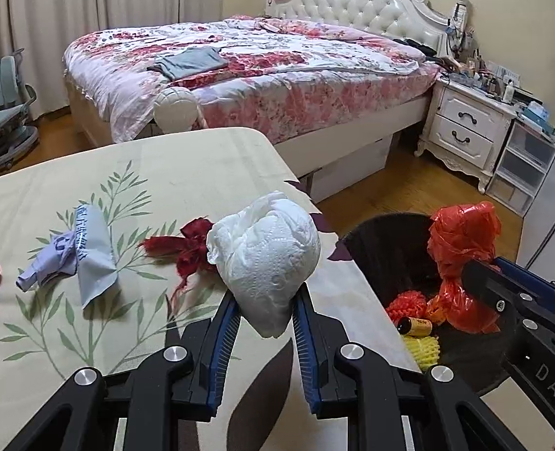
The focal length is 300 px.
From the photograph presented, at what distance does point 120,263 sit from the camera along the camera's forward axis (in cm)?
21.4

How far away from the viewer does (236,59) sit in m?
0.731

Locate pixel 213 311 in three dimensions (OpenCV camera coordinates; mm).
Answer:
(-43, 58, 193)

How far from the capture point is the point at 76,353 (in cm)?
15.1

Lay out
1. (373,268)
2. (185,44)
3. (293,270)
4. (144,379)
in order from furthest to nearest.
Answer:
(185,44) > (373,268) > (293,270) > (144,379)

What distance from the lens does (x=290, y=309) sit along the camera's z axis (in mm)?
108

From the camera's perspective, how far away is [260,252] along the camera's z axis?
0.351 ft

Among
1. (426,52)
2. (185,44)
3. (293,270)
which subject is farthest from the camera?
(426,52)

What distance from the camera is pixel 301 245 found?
10.8 cm

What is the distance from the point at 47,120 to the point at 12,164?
77.4 cm

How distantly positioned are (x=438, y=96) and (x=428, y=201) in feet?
2.181

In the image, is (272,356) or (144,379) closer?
(144,379)

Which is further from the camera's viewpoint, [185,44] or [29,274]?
[185,44]

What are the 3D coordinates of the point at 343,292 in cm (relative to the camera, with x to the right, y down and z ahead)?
(5.0, 5.1, 21.9)

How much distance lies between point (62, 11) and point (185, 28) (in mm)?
1223

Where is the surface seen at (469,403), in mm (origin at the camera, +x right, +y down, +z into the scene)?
(47, 43, 52)

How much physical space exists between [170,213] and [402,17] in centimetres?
227.7

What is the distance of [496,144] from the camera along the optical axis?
135.5 cm

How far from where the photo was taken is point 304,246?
0.108m

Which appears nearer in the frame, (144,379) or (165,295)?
(144,379)

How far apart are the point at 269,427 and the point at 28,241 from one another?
0.883ft

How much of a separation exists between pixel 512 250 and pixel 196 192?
1.568 m

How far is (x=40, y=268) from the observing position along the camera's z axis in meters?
0.172
